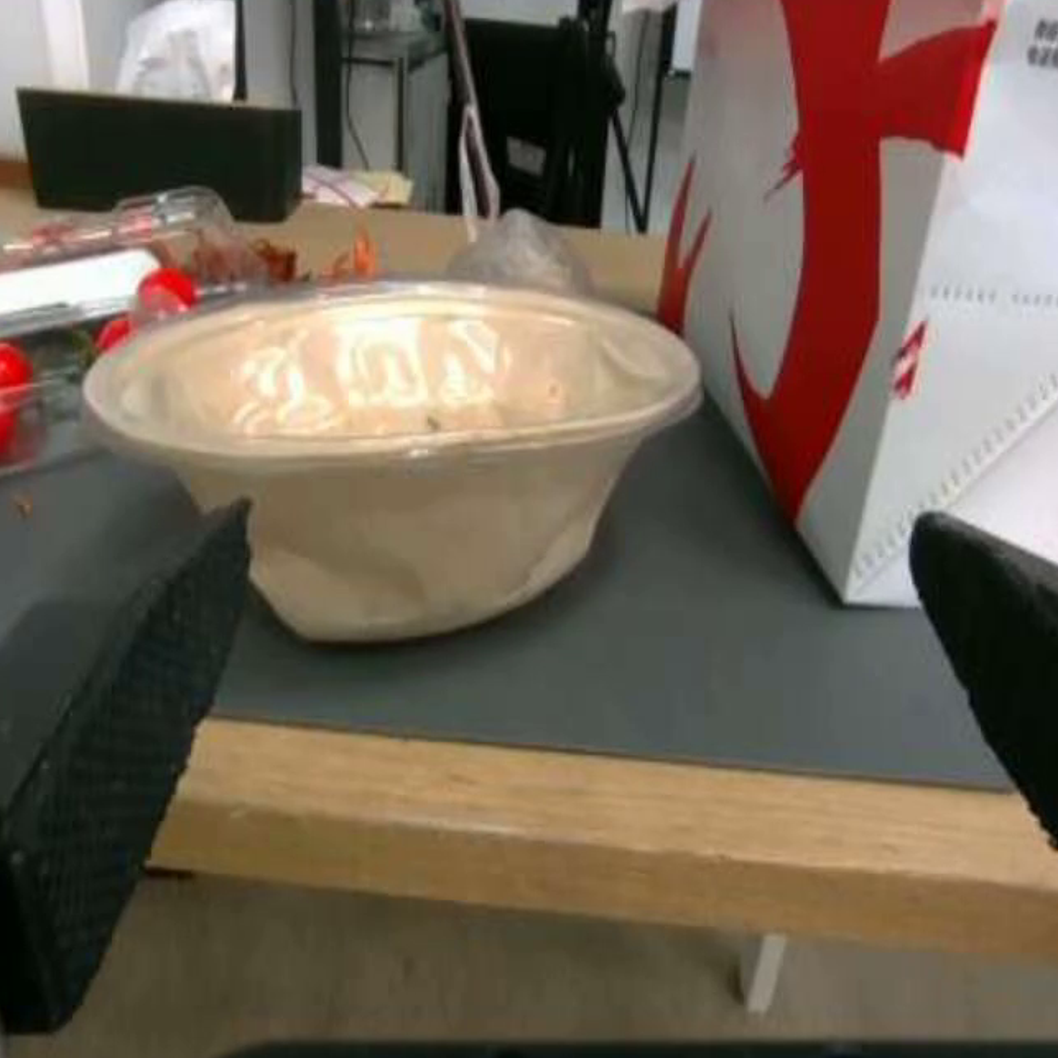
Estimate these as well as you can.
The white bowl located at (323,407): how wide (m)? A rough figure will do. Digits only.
0.16
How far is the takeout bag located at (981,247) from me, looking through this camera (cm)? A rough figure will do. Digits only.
27
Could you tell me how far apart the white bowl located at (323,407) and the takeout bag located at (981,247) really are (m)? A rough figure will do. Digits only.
0.25
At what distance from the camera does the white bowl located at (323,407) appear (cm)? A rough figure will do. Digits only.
33
